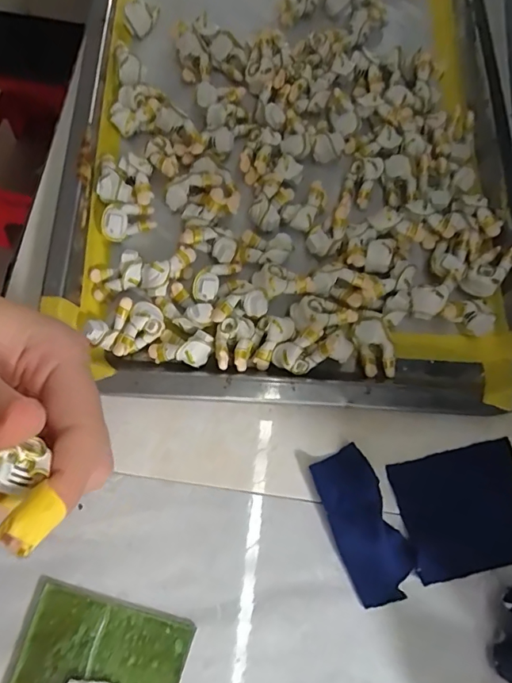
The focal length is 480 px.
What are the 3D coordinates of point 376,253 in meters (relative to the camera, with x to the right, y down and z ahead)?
(0.063, -0.046, 0.271)

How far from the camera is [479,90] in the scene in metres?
0.34

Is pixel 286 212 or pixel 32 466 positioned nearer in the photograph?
pixel 32 466

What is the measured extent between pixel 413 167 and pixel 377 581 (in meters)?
0.23

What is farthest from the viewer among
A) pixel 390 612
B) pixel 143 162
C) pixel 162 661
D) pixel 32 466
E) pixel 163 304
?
pixel 143 162

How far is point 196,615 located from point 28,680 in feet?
0.24

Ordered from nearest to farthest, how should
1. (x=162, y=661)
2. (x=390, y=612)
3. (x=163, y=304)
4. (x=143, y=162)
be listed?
1. (x=162, y=661)
2. (x=390, y=612)
3. (x=163, y=304)
4. (x=143, y=162)

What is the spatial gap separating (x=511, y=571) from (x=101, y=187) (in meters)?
0.29

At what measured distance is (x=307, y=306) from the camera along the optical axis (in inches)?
10.11

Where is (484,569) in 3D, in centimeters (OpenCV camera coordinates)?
(10.7, 11.0, 23.1)

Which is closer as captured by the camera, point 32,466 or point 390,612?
point 32,466

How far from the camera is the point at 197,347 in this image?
23.6 centimetres

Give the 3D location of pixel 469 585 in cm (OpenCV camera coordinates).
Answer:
(9.9, 11.6, 22.8)

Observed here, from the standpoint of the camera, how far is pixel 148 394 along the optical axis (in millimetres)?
225

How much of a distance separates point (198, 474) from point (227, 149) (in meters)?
0.19

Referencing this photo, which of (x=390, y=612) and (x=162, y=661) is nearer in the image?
(x=162, y=661)

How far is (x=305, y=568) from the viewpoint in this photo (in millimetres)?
222

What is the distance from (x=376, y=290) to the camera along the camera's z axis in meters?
0.27

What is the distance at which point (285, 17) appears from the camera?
34.7 cm

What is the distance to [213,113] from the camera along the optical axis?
29.5 centimetres

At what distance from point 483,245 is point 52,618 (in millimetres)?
295

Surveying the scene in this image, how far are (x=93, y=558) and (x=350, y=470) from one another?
0.13 meters

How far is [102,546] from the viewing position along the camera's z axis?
8.43 inches
